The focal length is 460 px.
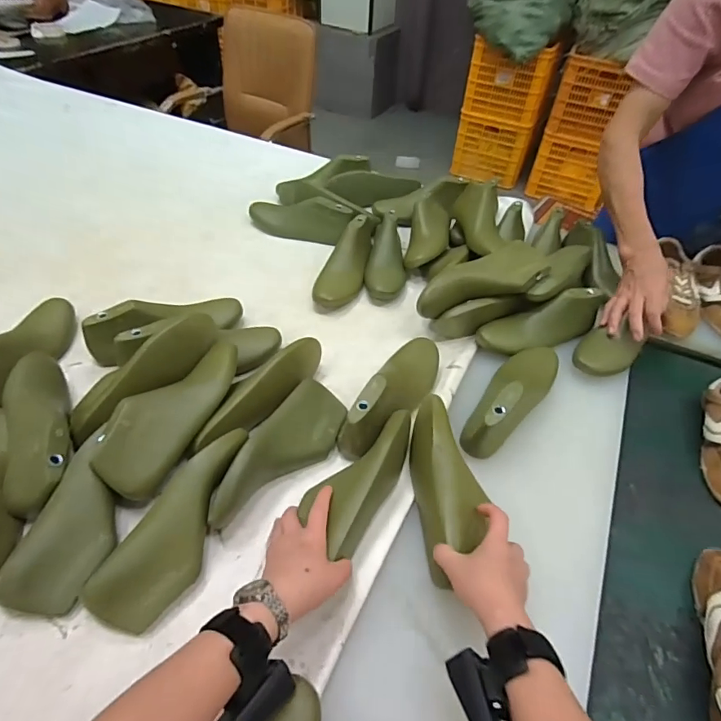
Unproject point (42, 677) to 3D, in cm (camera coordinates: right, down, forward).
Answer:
(-30.6, 30.5, 44.3)

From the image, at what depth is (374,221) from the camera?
96.3 centimetres

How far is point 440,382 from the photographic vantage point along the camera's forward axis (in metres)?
0.70

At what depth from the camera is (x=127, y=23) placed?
2.09 metres

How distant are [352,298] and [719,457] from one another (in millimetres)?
619

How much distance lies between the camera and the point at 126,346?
655mm

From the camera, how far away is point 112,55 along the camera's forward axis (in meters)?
1.89

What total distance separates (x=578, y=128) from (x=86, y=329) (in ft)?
8.72

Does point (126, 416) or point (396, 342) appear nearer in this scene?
point (126, 416)

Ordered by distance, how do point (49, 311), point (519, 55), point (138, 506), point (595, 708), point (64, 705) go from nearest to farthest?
1. point (64, 705)
2. point (595, 708)
3. point (138, 506)
4. point (49, 311)
5. point (519, 55)

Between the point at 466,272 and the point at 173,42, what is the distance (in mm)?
2179

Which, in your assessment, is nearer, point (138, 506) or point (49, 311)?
point (138, 506)

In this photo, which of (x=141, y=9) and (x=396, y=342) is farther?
(x=141, y=9)

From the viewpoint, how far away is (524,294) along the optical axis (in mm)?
736

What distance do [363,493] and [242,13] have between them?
208.0cm

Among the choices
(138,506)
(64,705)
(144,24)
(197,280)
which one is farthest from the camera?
(144,24)

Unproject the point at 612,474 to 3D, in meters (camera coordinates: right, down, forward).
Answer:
(0.339, 0.153, 0.620)

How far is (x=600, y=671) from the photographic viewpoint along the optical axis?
50.3 cm

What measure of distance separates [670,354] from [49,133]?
164.4cm

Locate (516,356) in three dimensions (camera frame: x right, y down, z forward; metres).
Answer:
(0.246, -0.007, 0.724)

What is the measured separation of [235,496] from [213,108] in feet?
8.18

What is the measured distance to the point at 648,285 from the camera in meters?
0.73

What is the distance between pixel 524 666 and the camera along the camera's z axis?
0.34 meters
